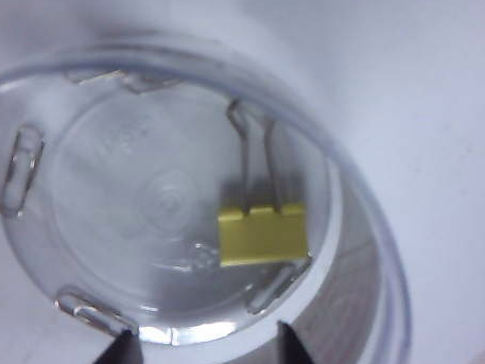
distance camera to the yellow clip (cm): 13.7
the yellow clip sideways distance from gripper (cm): right: 1.1
